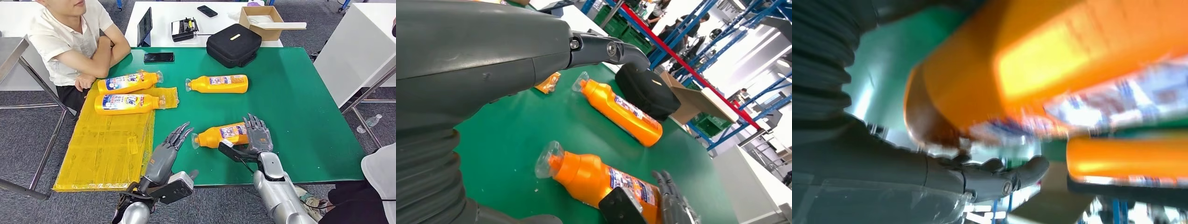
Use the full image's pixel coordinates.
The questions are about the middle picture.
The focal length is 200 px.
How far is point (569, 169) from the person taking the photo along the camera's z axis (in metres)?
0.30

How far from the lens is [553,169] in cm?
30.2

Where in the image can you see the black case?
[648, 90]

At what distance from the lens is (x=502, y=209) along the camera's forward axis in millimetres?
256
